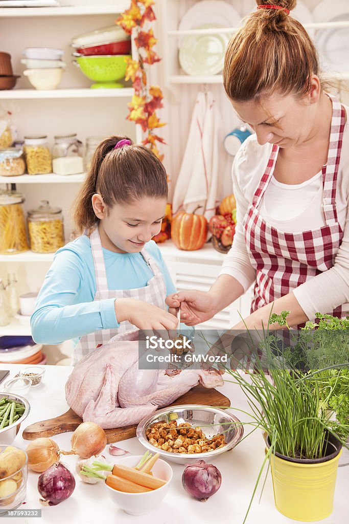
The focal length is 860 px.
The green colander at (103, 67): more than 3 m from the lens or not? yes
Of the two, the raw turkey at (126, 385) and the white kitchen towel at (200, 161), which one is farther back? the white kitchen towel
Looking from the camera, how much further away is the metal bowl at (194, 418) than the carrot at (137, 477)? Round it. 0.3 m
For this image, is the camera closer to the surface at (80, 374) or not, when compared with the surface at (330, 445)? no
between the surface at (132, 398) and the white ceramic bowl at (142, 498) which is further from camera the surface at (132, 398)
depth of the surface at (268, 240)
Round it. 2.4 m
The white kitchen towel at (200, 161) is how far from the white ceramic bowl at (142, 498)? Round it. 2.3 m
